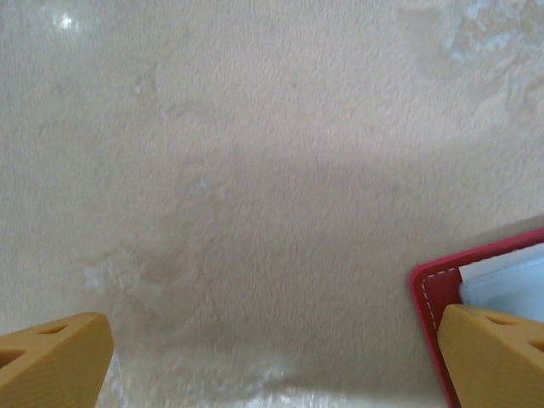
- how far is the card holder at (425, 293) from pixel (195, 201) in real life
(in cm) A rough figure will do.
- roughly 7 cm
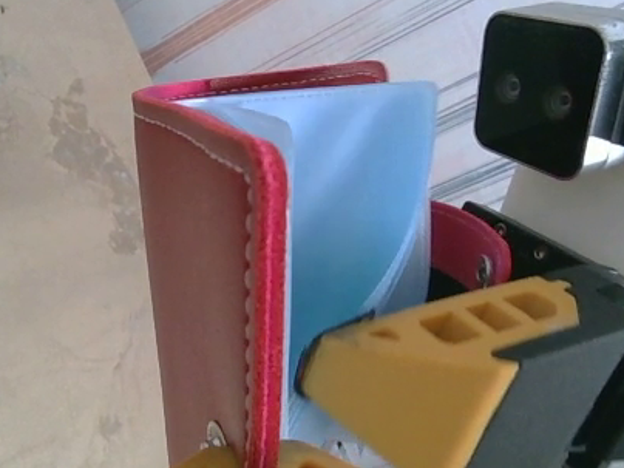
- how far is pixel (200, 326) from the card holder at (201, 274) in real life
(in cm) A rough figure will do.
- roughly 1 cm
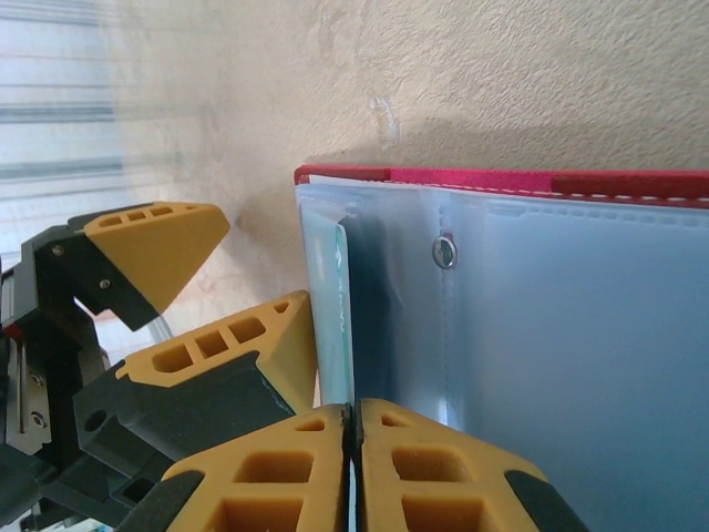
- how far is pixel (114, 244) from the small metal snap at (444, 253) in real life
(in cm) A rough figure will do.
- roughly 17 cm
